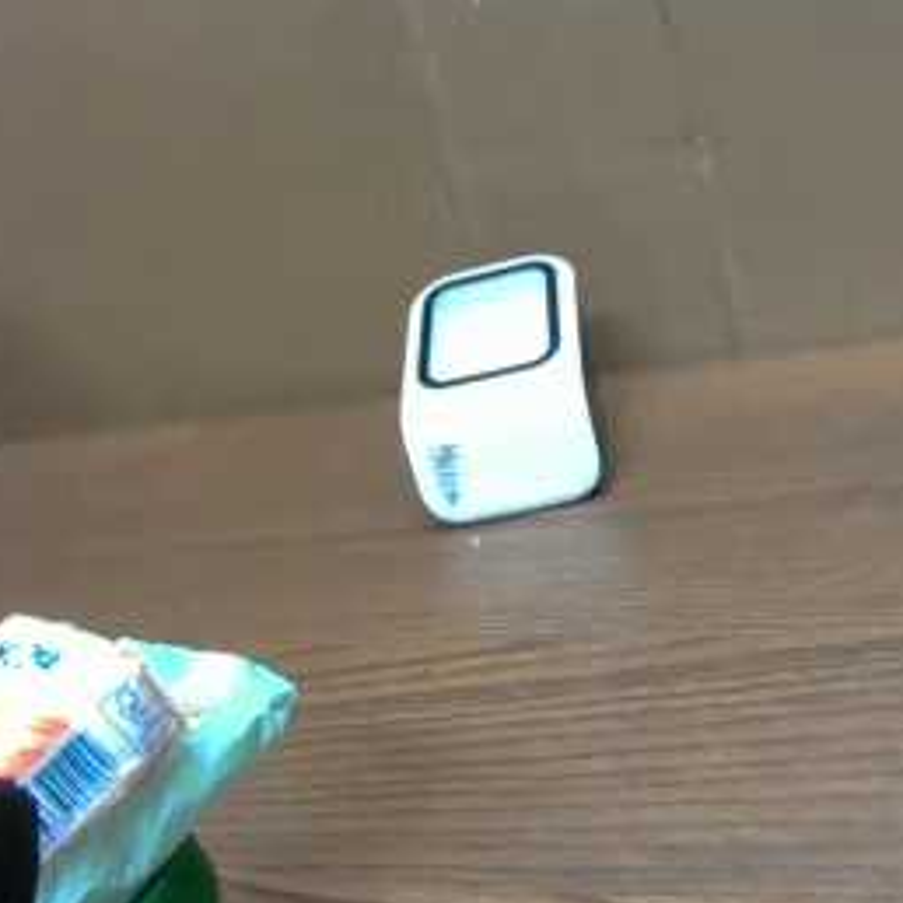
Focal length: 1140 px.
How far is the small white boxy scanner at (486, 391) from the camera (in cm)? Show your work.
True span ≈ 8.9 cm
Edge pixels: (405, 403), (588, 376)
Span in the image = √((588 − 405)² + (403 − 376)²) = 185 px
Distance = focal length × true span ÷ span in the image = 1140 × 8.9 ÷ 185 = 54.8 cm
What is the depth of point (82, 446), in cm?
81.1
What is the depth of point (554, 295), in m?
0.574
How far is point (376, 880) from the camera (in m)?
0.356
